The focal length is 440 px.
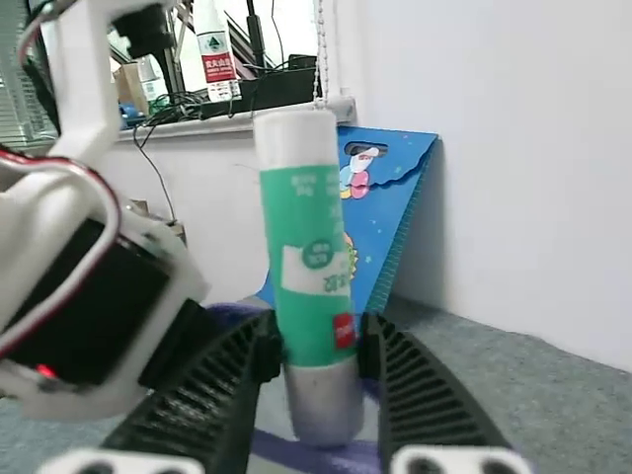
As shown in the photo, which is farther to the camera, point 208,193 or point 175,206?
point 175,206

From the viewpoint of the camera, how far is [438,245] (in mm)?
528

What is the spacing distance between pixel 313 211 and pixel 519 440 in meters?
0.314

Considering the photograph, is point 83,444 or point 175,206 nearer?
point 83,444

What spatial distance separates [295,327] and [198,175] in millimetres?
944

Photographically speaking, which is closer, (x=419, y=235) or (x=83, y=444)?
(x=83, y=444)

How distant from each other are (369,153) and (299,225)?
46.0 cm

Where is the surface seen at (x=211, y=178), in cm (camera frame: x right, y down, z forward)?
(-24.5, -12.8, 96.3)

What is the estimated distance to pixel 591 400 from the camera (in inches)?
14.38

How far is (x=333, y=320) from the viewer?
0.116m

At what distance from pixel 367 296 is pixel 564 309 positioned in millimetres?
195

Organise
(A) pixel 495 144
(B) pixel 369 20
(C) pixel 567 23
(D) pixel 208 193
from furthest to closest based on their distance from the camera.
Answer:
(D) pixel 208 193, (B) pixel 369 20, (A) pixel 495 144, (C) pixel 567 23

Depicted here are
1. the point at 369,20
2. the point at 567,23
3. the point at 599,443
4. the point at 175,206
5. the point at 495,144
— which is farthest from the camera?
the point at 175,206

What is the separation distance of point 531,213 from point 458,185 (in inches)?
3.29

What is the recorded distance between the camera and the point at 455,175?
0.486 m

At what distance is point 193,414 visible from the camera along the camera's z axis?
8.5 cm

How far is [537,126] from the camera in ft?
1.336

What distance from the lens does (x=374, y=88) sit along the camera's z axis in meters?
0.540

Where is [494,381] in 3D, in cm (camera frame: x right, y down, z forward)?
(15.2, 13.0, 40.2)

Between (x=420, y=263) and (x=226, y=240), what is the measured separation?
1.778 feet

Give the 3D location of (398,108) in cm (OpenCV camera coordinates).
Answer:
(8.6, -15.2, 52.3)

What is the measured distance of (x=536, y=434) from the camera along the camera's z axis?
34.0 centimetres

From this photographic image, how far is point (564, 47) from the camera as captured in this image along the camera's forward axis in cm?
37.4
